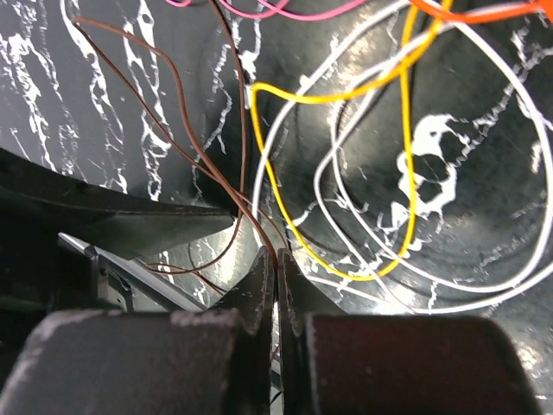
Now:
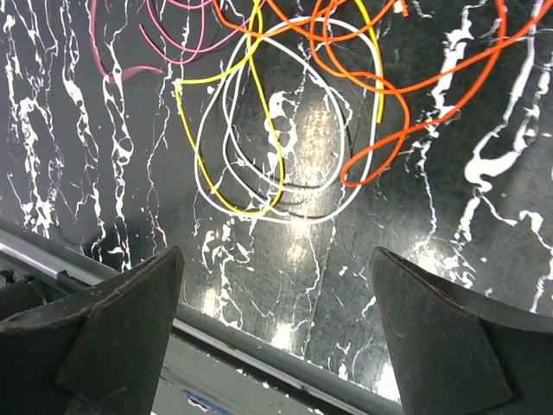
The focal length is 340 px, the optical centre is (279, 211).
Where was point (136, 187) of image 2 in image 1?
[177, 189]
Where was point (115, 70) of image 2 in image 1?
[142, 17]
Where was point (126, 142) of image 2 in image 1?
[162, 129]
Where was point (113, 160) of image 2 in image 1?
[144, 148]
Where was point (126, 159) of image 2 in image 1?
[163, 151]
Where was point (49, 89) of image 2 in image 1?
[46, 28]
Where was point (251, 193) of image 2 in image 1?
[349, 245]
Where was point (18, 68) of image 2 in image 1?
out of view
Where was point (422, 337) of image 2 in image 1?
on the gripper
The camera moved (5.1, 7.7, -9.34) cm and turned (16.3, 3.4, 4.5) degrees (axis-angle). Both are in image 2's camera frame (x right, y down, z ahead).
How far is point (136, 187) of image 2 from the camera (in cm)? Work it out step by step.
Same point in image 1: (177, 189)
Lens distortion: small
With the camera's turn undone = (177, 189) rotated by (-16.3, -3.4, -4.5) degrees = (154, 297)
Disparity in y = 297 - 187 = 110 px
Pixels from centre = 297 - 211 = 86 px
Depth = (focal length * move down - pixels from centre * move ahead) / disparity = (340 * 7.7 - 86 * (-9.34)) / 110 = (2618 - (-803.24)) / 110 = 3421.24 / 110 = 31.1 cm
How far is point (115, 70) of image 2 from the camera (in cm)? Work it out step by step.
Same point in image 1: (142, 17)
Lens distortion: small
With the camera's turn undone = (142, 17) rotated by (-16.3, -3.4, -4.5) degrees = (124, 137)
Disparity in y = 137 - 70 = 67 px
Pixels from centre = 137 - 211 = -74 px
Depth = (focal length * move down - pixels from centre * move ahead) / disparity = (340 * 7.7 - (-74) * (-9.34)) / 67 = (2618 - 691.16) / 67 = 1926.84 / 67 = 28.8 cm
